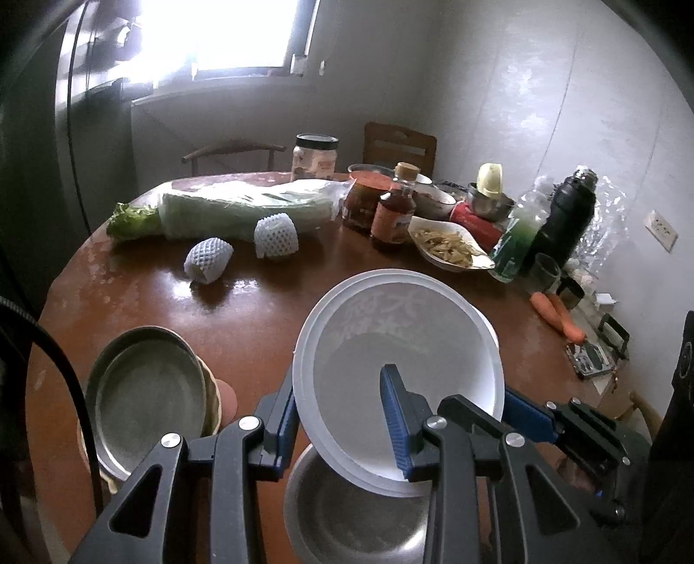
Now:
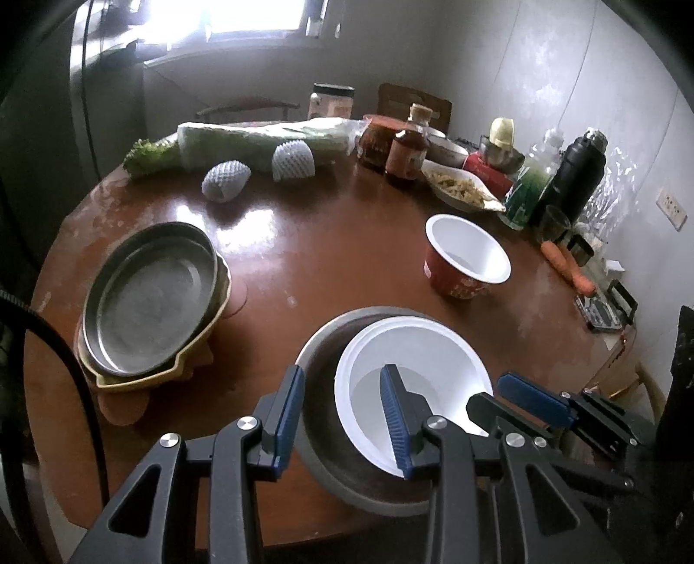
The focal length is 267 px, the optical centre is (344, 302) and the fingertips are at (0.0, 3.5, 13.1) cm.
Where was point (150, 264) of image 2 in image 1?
[140, 367]
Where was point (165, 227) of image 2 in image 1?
[149, 330]
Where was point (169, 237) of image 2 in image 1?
[155, 341]
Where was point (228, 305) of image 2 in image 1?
[222, 421]
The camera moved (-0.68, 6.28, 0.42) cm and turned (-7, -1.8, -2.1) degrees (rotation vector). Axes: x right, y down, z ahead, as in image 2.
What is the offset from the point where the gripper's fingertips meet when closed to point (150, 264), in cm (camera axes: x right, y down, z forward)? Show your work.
In image 1: (140, 367)
Lens distortion: too large to triangulate
Depth ≈ 19.2 cm
Right of the camera ≈ -17.5 cm
Down from the camera ≈ -3.5 cm
Offset = (right, down, depth) - fingertips = (-17.5, -3.5, 19.2) - (0.0, 3.5, 13.1) = (-17.5, -7.0, 6.1) cm
Between the fingers? no
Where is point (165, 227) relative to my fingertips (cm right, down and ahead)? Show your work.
In image 1: (149, 330)
Lens distortion: too large to triangulate
Depth ≈ 19.2 cm
Right of the camera ≈ -16.1 cm
Down from the camera ≈ -6.8 cm
Offset = (right, down, depth) - fingertips = (-16.1, -6.8, 19.2) - (0.0, 3.5, 13.1) = (-16.1, -10.3, 6.1) cm
Between the fingers? no
